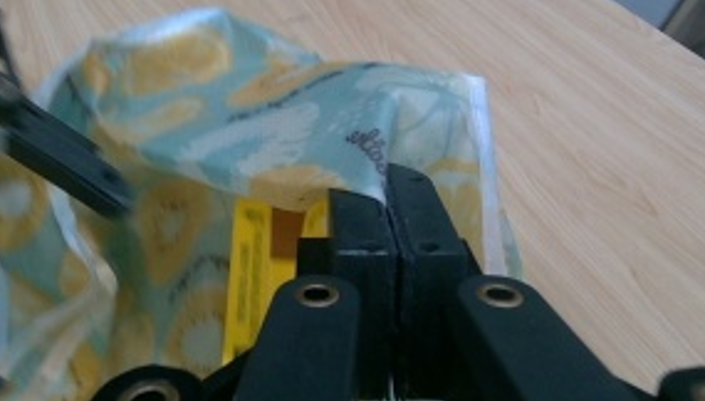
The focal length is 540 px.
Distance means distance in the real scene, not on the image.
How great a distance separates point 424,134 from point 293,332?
8.5 centimetres

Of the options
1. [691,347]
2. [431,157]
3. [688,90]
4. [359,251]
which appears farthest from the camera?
[688,90]

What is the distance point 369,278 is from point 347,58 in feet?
1.069

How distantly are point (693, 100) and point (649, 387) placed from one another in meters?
0.252

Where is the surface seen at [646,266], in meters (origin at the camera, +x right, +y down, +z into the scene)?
(0.168, 0.037, 0.316)

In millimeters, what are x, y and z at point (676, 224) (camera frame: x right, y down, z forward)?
(198, 14, 339)

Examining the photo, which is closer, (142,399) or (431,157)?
(142,399)

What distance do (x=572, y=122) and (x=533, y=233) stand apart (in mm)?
110

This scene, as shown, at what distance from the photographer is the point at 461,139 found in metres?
0.141

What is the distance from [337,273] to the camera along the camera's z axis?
0.083m

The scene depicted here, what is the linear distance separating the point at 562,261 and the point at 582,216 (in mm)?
38

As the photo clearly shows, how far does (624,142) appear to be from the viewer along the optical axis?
0.377m

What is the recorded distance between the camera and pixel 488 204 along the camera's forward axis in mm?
133

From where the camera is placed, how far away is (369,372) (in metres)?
0.083

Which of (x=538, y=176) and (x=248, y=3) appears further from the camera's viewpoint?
(x=248, y=3)

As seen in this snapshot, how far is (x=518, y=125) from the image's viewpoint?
1.219 feet

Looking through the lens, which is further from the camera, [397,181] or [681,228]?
[681,228]

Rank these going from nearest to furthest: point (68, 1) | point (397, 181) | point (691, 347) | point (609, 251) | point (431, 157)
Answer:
point (397, 181), point (431, 157), point (691, 347), point (609, 251), point (68, 1)

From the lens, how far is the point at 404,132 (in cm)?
13.8

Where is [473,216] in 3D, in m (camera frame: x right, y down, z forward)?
(0.029, 0.004, 0.132)

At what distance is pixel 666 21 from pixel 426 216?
151.2 centimetres

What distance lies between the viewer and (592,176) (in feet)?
1.155

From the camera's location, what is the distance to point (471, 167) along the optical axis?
0.138 metres
